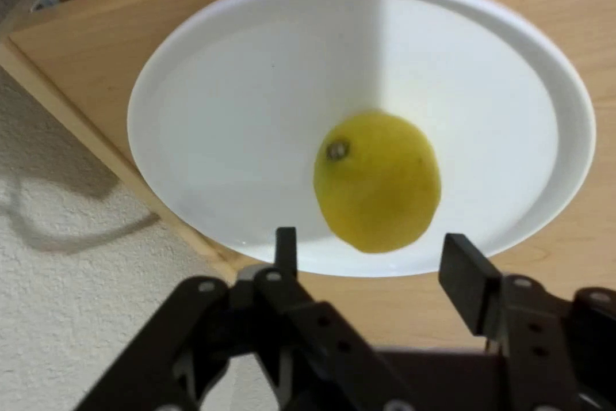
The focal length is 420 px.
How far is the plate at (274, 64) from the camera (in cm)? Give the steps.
True size: about 24.9 cm
Edge pixels: (129, 136), (595, 136)
Size in the image = 595 - 129 = 466 px
Distance from the camera = focal length * true size / size in the image = 420 * 24.9 / 466 = 22.4 cm
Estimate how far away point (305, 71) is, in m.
0.206
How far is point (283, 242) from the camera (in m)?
0.149
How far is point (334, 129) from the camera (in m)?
0.229
